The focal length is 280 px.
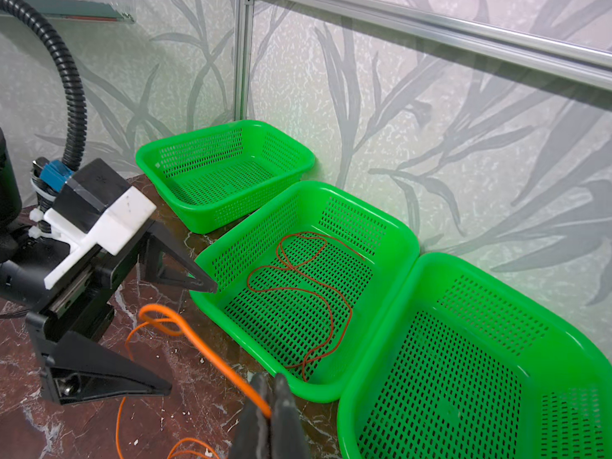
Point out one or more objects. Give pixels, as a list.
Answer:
- orange cable (209, 353)

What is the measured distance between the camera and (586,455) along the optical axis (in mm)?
380

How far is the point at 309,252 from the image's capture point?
0.592 metres

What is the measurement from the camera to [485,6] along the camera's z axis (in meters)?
0.428

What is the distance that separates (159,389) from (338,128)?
59.3 centimetres

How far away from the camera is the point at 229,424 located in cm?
35.5

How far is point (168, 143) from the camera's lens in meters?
0.617

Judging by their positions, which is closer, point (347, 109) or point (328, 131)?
point (347, 109)

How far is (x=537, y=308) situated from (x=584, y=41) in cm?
33.7

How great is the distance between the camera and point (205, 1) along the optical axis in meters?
0.628

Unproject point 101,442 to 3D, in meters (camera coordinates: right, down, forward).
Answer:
(-0.244, 0.238, 0.306)

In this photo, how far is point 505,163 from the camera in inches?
18.90

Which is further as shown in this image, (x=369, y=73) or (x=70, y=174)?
(x=369, y=73)

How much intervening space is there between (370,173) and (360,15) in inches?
10.79

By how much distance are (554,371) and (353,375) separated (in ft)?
1.126

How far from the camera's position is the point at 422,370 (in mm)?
464

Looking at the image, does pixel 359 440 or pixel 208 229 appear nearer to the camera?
pixel 359 440

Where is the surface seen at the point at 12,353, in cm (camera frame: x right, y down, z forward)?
(-41.0, 16.3, 33.9)
